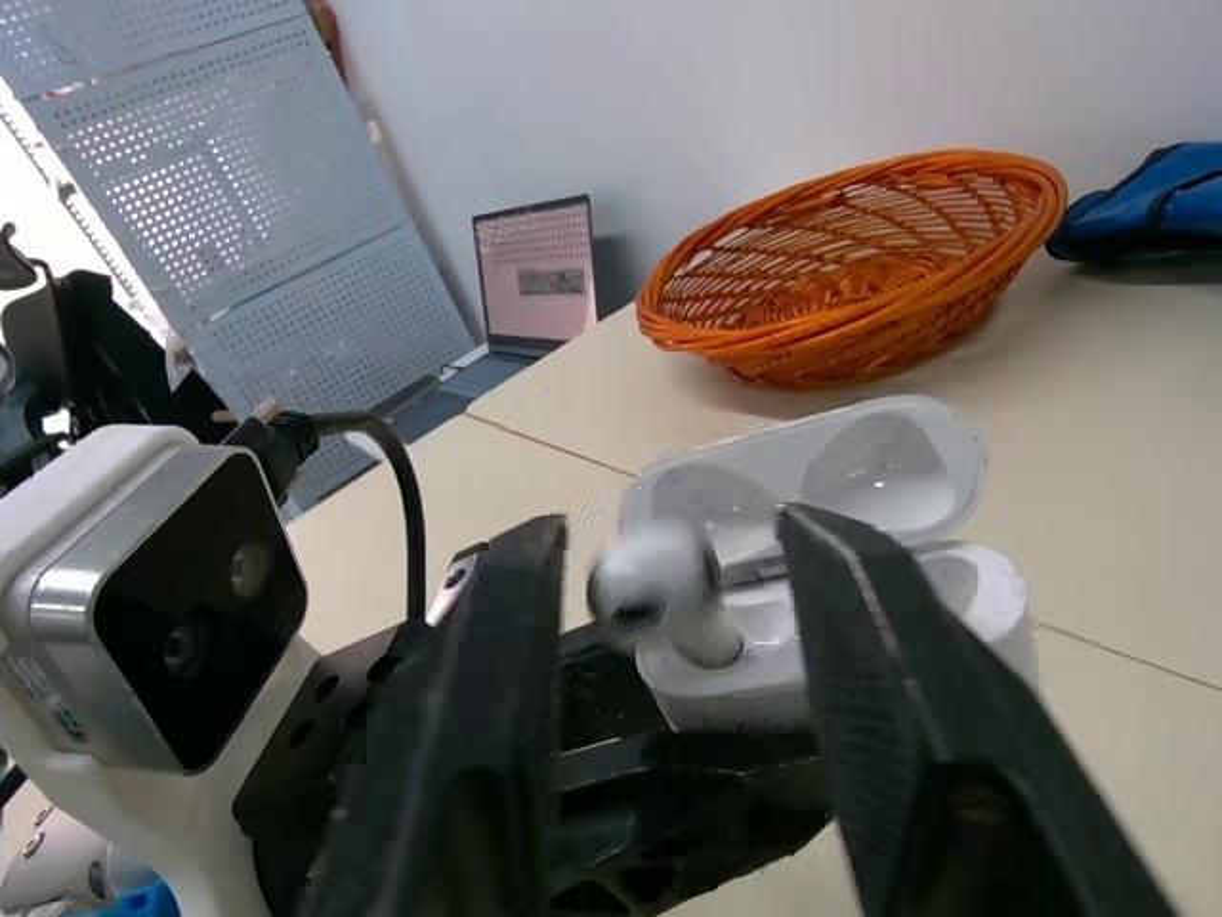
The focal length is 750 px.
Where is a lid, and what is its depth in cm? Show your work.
Pixel: (898, 463)
Edge pixels: (622, 496), (985, 463)
Apparent span = √((985 − 622)² + (496 − 463)²) = 364 px
Real span ≈ 5.4 cm
Depth = focal length × real span ÷ apparent span = 750 × 5.4 ÷ 364 = 11.1 cm
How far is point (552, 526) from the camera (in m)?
0.089
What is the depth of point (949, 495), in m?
0.111
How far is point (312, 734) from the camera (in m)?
0.136
